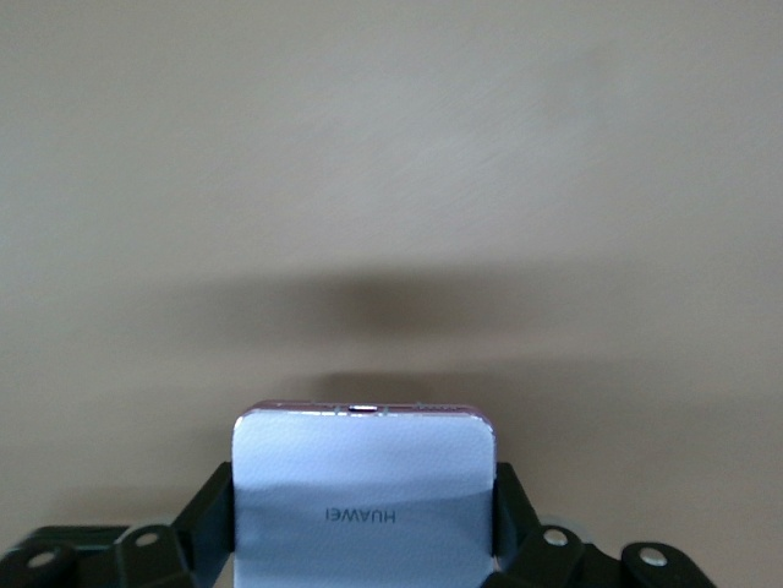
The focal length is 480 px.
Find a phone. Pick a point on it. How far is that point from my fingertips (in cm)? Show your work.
Where the fingertips would meet: at (365, 478), depth ≈ 16.4 cm
Phone: at (357, 495), depth ≈ 13.0 cm
Ahead = object depth − fingertip depth = 13.0 − 16.4 = -3.4 cm
Right of the fingertips ≈ 0.0 cm
Down from the fingertips ≈ -0.8 cm
Total distance = √(ahead² + right² + down²) = √((-3.4)² + 0.0² + (-0.8)²) = 3.5 cm
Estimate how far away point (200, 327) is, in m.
0.201
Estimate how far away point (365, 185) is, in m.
0.189
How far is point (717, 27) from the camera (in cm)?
17.6
